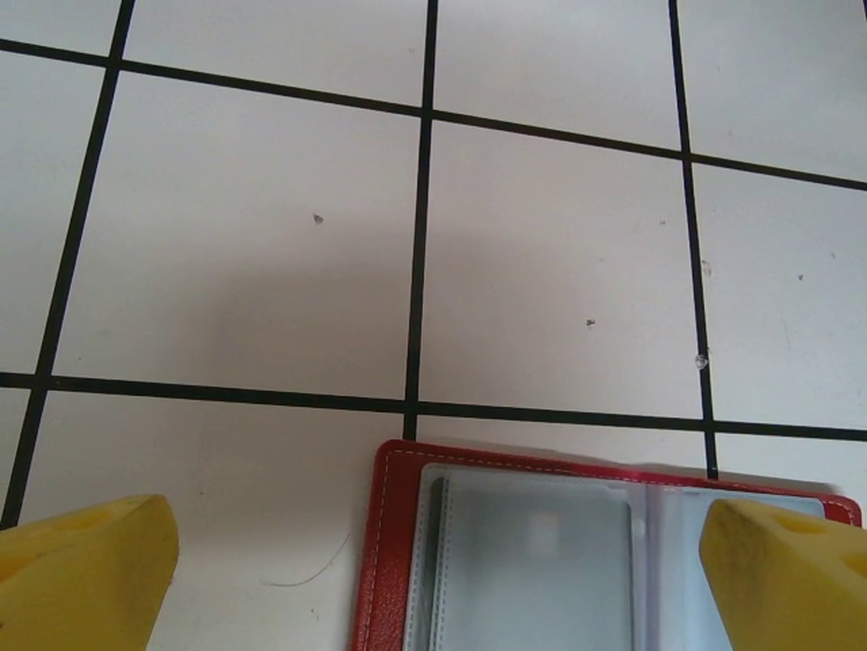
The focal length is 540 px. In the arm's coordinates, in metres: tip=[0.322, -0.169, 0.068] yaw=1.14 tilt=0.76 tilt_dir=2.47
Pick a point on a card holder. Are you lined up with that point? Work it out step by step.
Card holder: pixel (608, 556)
Going straight down, the gripper lands at: (389, 505)
Offset right in the image ≈ 0.066 m
Offset up in the image ≈ -0.015 m
Image right, in the arm's axes = (cos(yaw), sin(yaw)) = (cos(1.14), sin(1.14)) = (0.418, 0.909)
Image up, in the arm's axes = (-sin(yaw), cos(yaw)) = (-0.909, 0.418)
Move = offset right × image right + offset up × image up = 0.066 × (0.418, 0.909) + (-0.015) × (-0.909, 0.418) = (0.041, 0.054) m
New position = tip + move = (0.322, -0.169) + (0.041, 0.054) = (0.363, -0.115) m
Length of the move = √(0.041² + 0.054²) = 0.068 m
Lined up (within 0.02 m)? 0.068 ≥ 0.02, so no
